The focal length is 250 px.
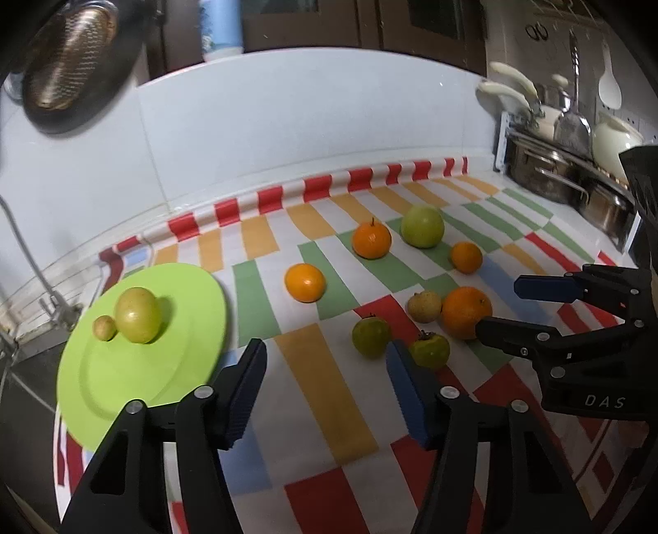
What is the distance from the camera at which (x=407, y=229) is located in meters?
0.260

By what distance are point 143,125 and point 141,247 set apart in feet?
0.597

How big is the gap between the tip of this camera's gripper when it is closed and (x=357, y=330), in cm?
4.4

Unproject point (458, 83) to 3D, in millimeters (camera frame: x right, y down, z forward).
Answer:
(271, -401, 345)

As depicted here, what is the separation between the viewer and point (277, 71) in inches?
10.07

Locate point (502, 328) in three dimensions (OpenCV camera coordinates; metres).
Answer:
(0.096, 0.027, 0.111)

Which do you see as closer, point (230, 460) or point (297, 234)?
point (230, 460)

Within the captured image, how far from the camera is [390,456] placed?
0.388 feet

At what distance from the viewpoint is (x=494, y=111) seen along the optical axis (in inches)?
16.23

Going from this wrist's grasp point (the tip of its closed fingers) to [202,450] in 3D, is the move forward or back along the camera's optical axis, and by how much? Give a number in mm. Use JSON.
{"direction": "back", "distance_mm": 82}

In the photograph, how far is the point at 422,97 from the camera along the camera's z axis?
35.0 centimetres

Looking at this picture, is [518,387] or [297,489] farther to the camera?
[518,387]

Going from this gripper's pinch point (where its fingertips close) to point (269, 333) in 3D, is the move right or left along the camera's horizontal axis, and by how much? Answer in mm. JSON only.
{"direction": "left", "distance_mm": 46}

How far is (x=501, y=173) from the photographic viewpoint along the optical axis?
49.4cm

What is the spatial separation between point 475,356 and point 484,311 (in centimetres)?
3.7

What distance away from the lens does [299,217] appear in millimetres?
344

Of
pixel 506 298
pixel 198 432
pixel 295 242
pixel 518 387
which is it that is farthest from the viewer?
pixel 295 242

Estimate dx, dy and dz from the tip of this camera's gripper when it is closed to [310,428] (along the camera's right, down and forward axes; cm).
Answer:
(-0.9, 5.8, 0.7)

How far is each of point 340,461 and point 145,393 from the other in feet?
0.512

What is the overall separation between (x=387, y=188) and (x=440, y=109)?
0.217 m

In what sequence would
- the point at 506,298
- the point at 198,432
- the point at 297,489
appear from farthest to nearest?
the point at 506,298
the point at 297,489
the point at 198,432

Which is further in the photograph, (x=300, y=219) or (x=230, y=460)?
(x=300, y=219)

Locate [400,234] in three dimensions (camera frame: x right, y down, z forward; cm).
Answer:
(8.9, -5.4, 29.2)

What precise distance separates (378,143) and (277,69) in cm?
21.1

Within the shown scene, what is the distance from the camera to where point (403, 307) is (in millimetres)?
207

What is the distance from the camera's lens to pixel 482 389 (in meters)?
0.141

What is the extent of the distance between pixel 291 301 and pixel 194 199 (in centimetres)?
23.7
